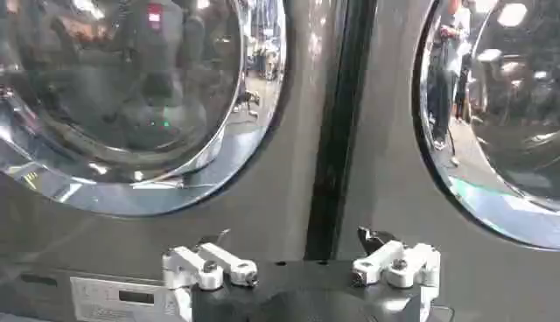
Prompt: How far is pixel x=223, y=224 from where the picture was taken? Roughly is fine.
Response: 52 centimetres

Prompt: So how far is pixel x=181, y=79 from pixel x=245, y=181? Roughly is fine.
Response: 19 centimetres

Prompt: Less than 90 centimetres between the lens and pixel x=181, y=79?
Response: yes

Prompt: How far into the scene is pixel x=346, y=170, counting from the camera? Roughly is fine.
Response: 49 centimetres

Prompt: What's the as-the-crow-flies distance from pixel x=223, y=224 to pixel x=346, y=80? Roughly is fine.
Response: 33 centimetres

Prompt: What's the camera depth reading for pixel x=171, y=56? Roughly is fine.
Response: 44 centimetres

